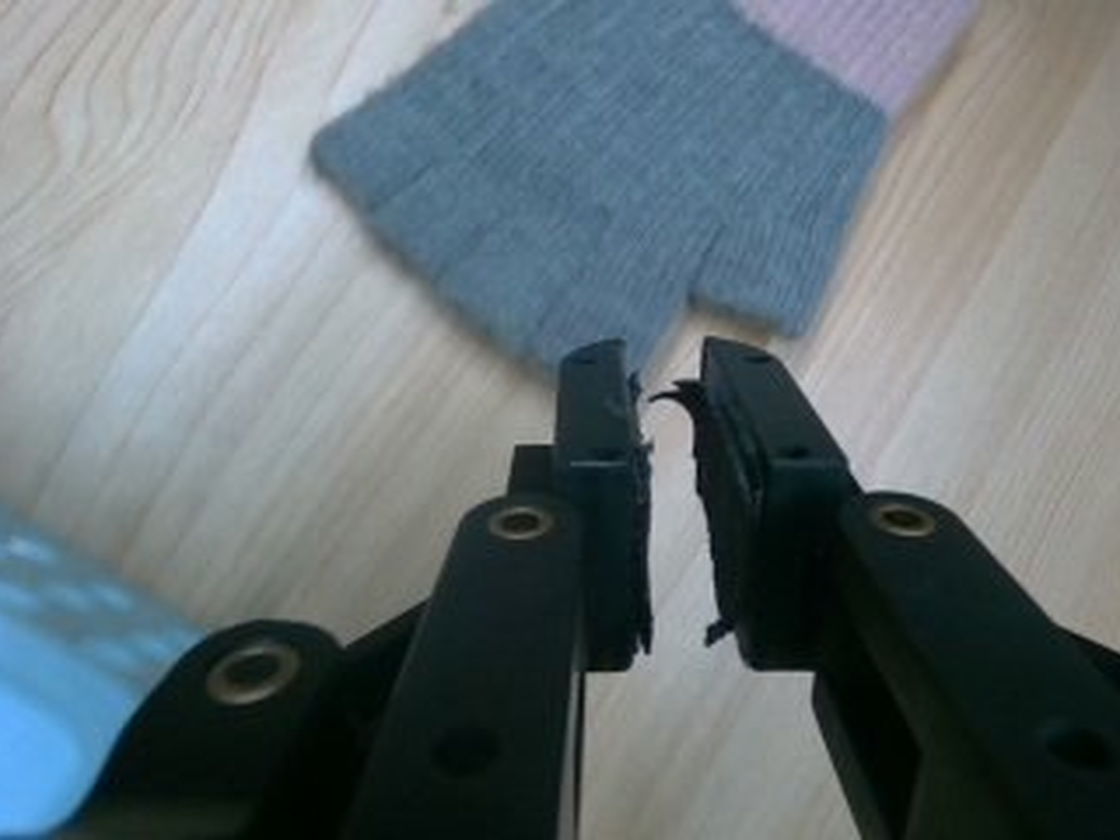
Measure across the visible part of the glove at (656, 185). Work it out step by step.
Actual span ≈ 12.6 cm
Endpoints: (334, 185), (862, 185)
Apparent span = 862 − 334 = 528 px
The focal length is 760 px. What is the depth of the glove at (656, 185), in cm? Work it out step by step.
Depth = focal length × actual span / apparent span = 760 × 12.6 / 528 = 18.1 cm
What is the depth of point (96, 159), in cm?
16.4
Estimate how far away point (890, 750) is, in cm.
7.0
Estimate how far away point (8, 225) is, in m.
0.158
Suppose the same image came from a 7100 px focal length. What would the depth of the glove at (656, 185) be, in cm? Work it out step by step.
Depth = focal length × actual span / apparent span = 7100 × 12.6 / 528 = 169.4 cm
